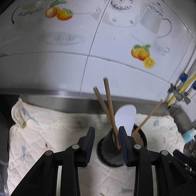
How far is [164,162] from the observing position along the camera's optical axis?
44 mm

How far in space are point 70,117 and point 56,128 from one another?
65 mm

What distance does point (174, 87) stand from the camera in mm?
308

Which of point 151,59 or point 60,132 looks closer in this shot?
point 151,59

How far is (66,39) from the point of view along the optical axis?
0.164 m

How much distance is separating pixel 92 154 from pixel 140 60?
30.8cm

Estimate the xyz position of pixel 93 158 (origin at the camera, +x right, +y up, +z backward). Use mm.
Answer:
(-17, -176, -230)

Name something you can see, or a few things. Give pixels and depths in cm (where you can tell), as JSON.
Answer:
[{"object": "black utensil holder", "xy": [109, 152], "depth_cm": 18.9}, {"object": "cream quilted cloth", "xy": [49, 132], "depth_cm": 25.0}, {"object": "white rice paddle", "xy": [126, 117], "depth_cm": 21.4}, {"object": "blue bottle", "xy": [188, 135]}]

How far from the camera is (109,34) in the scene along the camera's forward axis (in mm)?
172

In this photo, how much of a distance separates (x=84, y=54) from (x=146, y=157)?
8.56 inches

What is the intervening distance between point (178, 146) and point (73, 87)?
0.576 metres

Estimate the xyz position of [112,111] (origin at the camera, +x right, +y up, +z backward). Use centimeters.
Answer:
(2.6, -2.6, -17.1)

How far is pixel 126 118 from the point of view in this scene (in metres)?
0.214

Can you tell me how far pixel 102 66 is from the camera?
22.9 centimetres

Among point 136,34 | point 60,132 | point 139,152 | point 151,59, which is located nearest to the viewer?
point 139,152

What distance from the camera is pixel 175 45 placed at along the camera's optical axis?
0.623 ft

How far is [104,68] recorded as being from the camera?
0.233 meters
